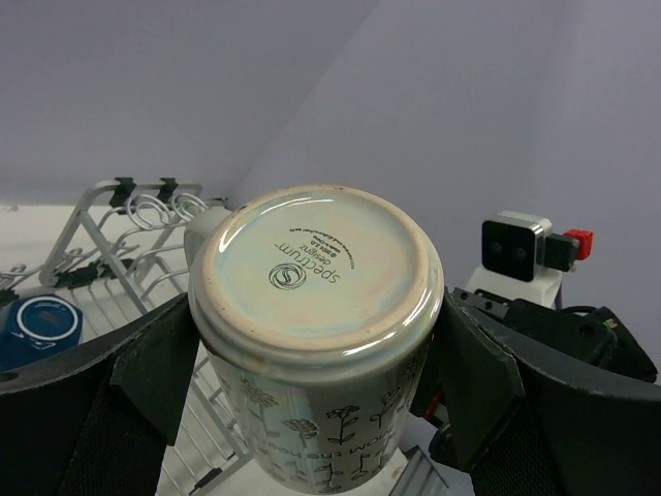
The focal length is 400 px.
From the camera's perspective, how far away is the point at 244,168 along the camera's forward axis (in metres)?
0.986

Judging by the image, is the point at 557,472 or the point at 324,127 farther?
the point at 324,127

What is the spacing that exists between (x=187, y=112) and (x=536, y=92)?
24.55 inches

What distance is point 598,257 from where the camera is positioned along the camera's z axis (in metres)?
0.676

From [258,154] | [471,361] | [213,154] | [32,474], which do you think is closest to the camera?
[32,474]

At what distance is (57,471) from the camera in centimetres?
7.2

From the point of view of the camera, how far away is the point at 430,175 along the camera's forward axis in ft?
2.639

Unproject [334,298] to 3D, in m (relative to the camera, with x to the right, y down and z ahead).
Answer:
(-0.001, 0.014, 0.117)

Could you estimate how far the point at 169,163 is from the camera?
2.633 feet

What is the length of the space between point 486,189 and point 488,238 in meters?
0.506

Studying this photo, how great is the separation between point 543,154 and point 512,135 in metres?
0.064

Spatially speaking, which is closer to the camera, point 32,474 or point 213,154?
point 32,474

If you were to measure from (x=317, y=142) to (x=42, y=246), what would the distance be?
0.568 meters

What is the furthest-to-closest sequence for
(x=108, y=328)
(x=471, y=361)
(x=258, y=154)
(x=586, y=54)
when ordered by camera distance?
1. (x=258, y=154)
2. (x=586, y=54)
3. (x=108, y=328)
4. (x=471, y=361)

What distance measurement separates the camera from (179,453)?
513mm

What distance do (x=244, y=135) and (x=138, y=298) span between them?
0.586m

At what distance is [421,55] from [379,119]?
14.6 cm

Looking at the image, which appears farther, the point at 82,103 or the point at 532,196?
the point at 532,196

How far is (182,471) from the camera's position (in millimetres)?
503

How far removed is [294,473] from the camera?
0.489ft

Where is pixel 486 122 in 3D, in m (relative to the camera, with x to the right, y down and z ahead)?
(0.279, -0.240, 0.745)

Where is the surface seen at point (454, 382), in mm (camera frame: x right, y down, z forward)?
(35, 39, 118)

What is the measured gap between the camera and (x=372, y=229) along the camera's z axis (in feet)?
0.431
